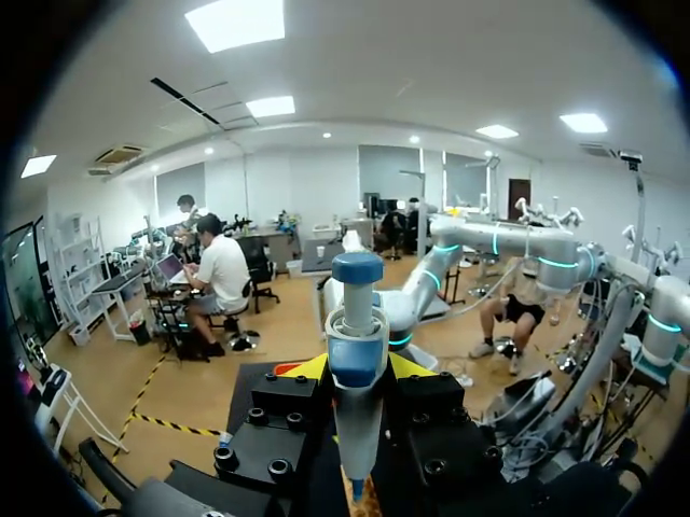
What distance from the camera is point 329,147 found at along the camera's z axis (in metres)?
4.720

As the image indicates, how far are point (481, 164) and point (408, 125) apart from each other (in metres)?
2.291

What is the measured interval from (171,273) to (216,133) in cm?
249.2

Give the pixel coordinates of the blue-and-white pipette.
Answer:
(356, 324)

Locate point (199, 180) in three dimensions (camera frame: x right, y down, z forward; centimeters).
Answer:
(-368.2, -210.7, 421.2)

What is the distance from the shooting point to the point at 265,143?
154.12 inches

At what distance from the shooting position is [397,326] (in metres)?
0.487

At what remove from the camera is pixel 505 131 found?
279.8cm

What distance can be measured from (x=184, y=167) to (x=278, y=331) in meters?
4.843

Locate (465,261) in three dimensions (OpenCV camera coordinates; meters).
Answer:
(2.207, -0.160, 4.244)

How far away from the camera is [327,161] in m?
4.811

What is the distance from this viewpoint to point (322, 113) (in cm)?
286.4

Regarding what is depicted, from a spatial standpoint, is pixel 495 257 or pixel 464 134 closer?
pixel 495 257

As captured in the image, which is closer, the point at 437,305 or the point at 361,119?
the point at 437,305

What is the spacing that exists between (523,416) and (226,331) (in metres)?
2.808

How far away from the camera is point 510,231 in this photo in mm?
554

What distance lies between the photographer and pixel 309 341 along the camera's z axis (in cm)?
215.9
